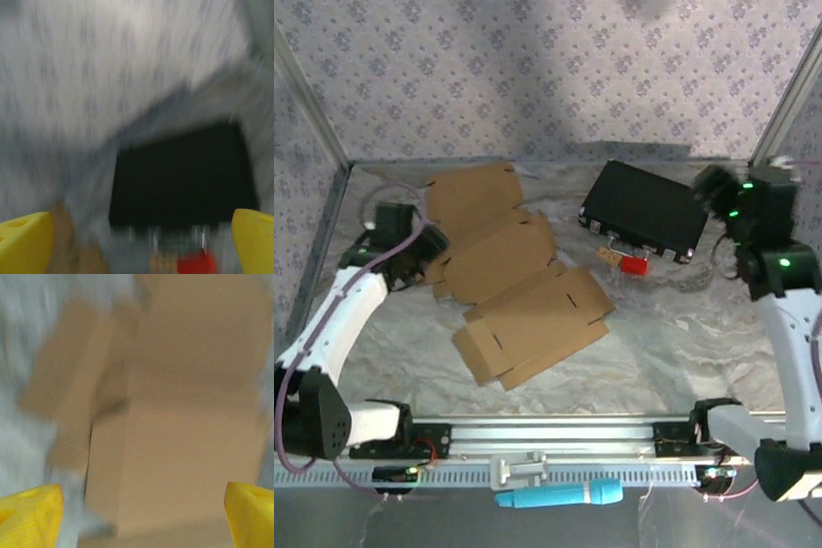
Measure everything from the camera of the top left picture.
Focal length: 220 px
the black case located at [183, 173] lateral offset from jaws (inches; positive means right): +3.2
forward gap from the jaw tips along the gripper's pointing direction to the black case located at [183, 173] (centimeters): 28.8
